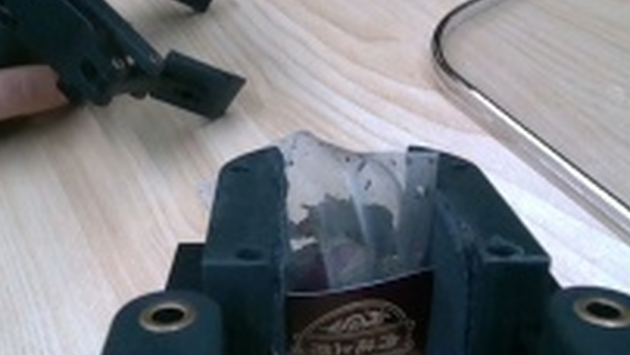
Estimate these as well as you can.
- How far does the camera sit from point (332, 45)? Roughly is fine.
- ~0.35 m
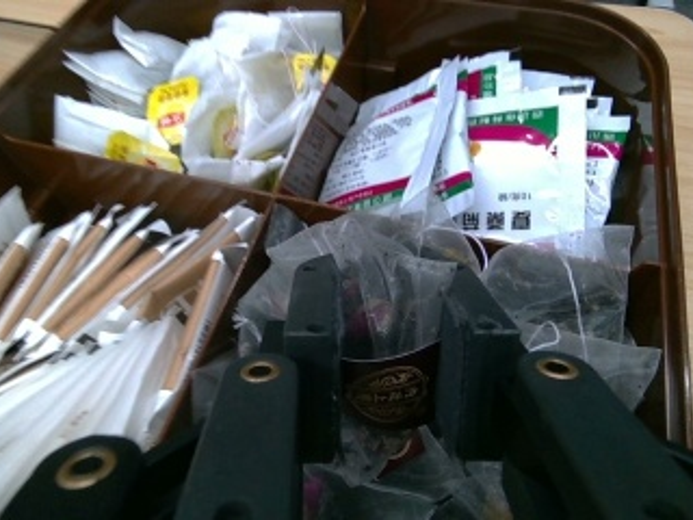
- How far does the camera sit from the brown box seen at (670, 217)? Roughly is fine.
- ~0.15 m
